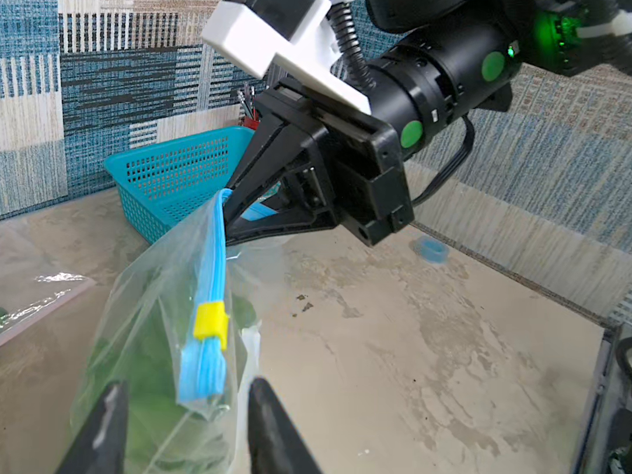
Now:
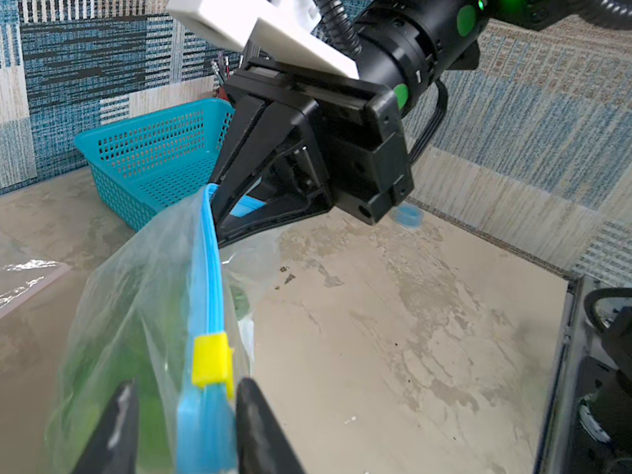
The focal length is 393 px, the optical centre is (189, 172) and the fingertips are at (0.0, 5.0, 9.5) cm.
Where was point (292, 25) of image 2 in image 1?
[308, 61]
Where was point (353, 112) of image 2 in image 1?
[358, 143]
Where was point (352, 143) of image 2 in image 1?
[355, 171]
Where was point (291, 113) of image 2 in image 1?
[302, 136]
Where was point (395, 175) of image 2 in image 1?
[394, 205]
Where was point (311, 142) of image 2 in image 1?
[319, 164]
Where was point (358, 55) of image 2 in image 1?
[373, 91]
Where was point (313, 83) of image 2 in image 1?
[329, 111]
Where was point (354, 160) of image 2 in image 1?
[356, 186]
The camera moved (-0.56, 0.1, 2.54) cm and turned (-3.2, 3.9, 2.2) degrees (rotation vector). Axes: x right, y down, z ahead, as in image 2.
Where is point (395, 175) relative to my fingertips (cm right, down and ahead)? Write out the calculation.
Same point in image 1: (394, 205)
Lens distortion: small
Corrected for the turn = (394, 205) rotated by (3.2, -3.9, -2.2) degrees = (361, 175)
Shift in x = 361 - 395 = -34 px
Pixels from centre = 361 - 189 = 172 px
Depth = (focal length * move right - pixels from centre * move ahead) / shift = (393 * (-0.56) - 172 * 2.54) / (-34) = (-220.08 - 436.88) / (-34) = -656.96 / (-34) = 19.3 cm
Right of the camera = (x - centre x) * depth / focal length = (395 - 189) * 19.3 / 393 = 10.1 cm
Down from the camera = (y - centre y) * depth / focal length = (175 - 172) * 19.3 / 393 = 0.1 cm
From the fingertips = (right, down, depth) - fingertips = (10.1, 0.1, 19.3) - (0.0, 5.0, 9.5) = (10.1, -4.9, 9.8) cm
Between the fingers? no
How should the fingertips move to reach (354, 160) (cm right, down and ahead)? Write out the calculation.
Same point in image 1: (356, 186)
Lens distortion: small
Corrected for the turn = (356, 186) rotated by (3.2, -3.9, -2.2) degrees = (325, 158)
Shift in x = 325 - 354 = -29 px
Pixels from centre = 325 - 189 = 136 px
Depth = (focal length * move right - pixels from centre * move ahead) / shift = (393 * (-0.56) - 136 * 2.54) / (-29) = (-220.08 - 345.44) / (-29) = -565.52 / (-29) = 19.5 cm
Right of the camera = (x - centre x) * depth / focal length = (354 - 189) * 19.5 / 393 = 8.2 cm
Down from the camera = (y - centre y) * depth / focal length = (160 - 172) * 19.5 / 393 = -0.6 cm
From the fingertips = (right, down, depth) - fingertips = (8.2, -0.6, 19.5) - (0.0, 5.0, 9.5) = (8.2, -5.6, 10.0) cm
Between the fingers? no
